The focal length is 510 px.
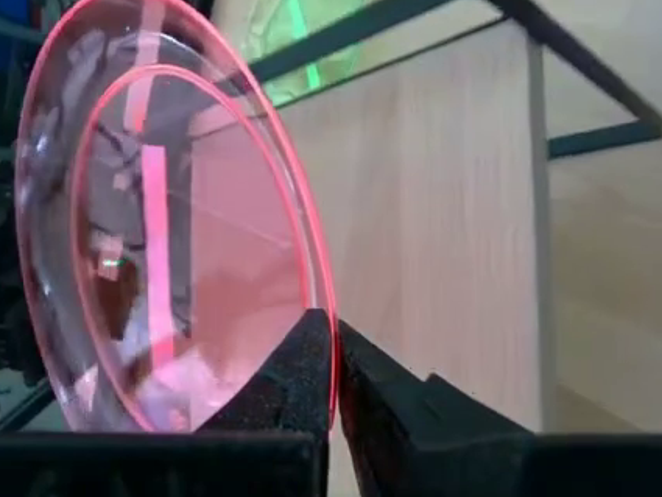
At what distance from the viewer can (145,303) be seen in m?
0.162

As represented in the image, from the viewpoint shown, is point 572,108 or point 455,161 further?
point 572,108

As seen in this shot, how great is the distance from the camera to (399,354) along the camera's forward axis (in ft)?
0.615

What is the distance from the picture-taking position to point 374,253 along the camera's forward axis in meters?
0.197

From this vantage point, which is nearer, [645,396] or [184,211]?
[184,211]

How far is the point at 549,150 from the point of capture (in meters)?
0.297

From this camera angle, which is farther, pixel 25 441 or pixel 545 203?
pixel 545 203

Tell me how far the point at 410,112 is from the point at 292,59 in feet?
0.156

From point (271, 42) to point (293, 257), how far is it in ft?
1.319

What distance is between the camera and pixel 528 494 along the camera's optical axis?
0.125ft

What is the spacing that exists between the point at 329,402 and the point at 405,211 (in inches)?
4.94

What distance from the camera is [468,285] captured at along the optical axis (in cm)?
17.0

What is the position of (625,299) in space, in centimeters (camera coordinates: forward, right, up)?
(27.1, 14.8, -2.6)

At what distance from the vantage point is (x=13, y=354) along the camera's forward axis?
294 millimetres

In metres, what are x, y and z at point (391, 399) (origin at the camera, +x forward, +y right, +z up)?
(0.069, 0.008, -0.020)

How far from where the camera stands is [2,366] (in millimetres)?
292

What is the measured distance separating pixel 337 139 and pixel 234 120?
8.7 centimetres
